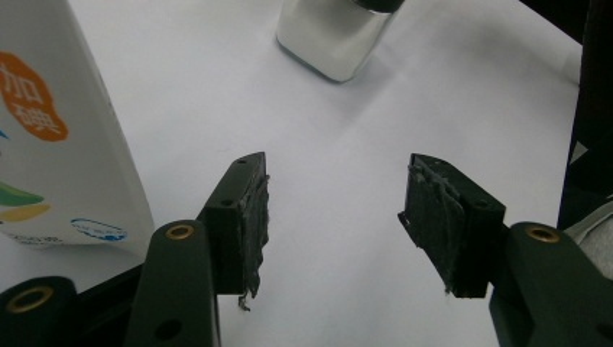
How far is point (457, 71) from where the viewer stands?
0.31 metres

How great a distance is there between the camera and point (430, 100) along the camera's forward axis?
0.27 meters

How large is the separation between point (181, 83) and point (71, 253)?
0.378 ft

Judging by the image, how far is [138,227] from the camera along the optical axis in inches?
4.47

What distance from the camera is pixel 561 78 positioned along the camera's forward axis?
0.37 meters

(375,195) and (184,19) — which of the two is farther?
(184,19)

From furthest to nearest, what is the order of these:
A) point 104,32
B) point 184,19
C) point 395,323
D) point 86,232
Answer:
point 184,19 → point 104,32 → point 395,323 → point 86,232

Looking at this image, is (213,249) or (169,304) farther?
(213,249)

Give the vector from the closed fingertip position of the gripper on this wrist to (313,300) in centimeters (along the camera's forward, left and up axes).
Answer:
(5.1, 0.7, -6.4)

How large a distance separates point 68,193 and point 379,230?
0.16 metres

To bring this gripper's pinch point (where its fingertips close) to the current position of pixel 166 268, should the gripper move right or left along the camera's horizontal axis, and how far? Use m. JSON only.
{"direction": "left", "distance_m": 0.038}

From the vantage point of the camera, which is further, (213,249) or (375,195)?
(375,195)

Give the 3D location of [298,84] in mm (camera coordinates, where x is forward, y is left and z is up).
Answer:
(233, 6, 66)

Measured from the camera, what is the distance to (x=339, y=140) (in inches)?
8.62

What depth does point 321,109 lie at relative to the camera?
22.8 centimetres

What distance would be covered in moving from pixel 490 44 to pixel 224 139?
1.095ft

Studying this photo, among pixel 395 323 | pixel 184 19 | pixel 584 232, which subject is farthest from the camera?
pixel 584 232

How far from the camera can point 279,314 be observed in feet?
0.51

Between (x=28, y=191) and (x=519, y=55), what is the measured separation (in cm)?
45.4

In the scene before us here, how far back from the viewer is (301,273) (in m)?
0.17

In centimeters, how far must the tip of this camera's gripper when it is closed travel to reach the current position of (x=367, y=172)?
10.7

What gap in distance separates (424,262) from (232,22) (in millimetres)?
222

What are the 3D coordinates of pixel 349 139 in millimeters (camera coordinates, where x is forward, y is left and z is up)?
(223, -30, 24)

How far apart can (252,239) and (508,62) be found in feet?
1.25

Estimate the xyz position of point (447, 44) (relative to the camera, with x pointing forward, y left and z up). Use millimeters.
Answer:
(327, -148, 136)

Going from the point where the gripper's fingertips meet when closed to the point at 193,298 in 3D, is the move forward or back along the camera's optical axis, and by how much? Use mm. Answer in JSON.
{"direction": "back", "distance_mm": 56}

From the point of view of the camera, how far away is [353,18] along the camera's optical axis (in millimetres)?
207
